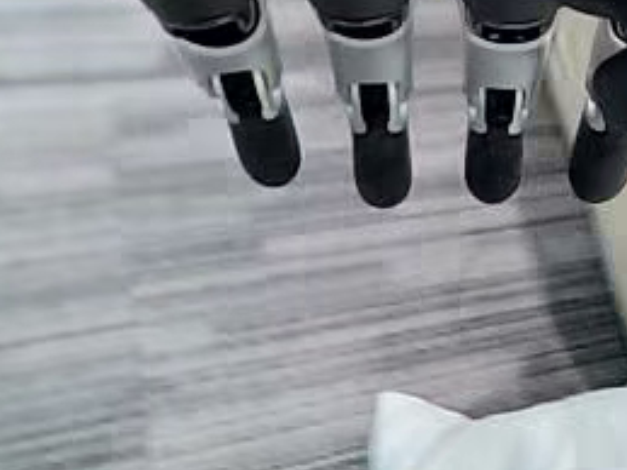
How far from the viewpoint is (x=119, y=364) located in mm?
640

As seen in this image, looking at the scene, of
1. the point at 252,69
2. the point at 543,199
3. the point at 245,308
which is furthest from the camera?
the point at 543,199

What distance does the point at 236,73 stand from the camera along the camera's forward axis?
0.156 metres

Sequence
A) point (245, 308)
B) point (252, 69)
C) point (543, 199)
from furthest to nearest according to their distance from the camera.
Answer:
point (543, 199) → point (245, 308) → point (252, 69)

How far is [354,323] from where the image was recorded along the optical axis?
0.661 metres

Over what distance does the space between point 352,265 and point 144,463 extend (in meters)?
0.235

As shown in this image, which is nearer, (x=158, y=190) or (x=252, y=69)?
(x=252, y=69)

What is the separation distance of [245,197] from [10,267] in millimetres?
193

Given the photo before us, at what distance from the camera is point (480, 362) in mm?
651

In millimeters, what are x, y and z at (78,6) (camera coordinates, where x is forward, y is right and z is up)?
(802, -210, 210)

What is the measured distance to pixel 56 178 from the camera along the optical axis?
71.6 centimetres

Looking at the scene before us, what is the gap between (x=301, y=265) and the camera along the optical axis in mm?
686

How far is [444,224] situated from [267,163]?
54.6 centimetres

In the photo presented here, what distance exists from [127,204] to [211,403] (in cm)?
19.3

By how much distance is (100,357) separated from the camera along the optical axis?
643 mm

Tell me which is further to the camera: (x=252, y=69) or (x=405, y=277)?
(x=405, y=277)

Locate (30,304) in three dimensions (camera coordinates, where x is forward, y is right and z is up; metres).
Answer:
(0.662, -0.218, -0.058)

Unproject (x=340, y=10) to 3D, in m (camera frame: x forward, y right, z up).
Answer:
(0.144, 0.006, 0.040)

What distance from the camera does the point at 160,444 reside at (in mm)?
610

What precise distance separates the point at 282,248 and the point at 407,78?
1.721 feet

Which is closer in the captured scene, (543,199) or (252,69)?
(252,69)

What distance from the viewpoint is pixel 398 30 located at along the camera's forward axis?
6.08 inches

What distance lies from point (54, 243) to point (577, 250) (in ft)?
1.515
